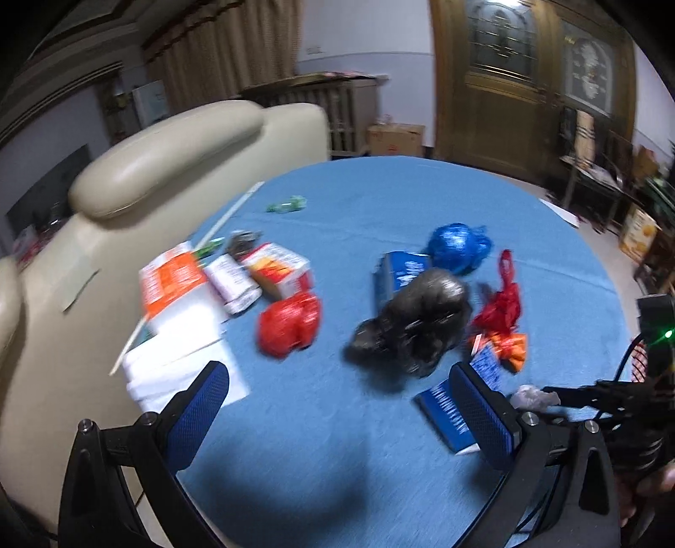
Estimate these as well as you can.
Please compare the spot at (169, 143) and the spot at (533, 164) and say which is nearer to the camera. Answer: the spot at (169, 143)
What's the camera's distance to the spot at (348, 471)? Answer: about 18.0 centimetres
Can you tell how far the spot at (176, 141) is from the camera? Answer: about 37.3 centimetres
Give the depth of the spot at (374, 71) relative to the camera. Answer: about 177.0 centimetres
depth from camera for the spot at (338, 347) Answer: about 26.9 centimetres
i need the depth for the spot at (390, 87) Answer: about 185.1 centimetres
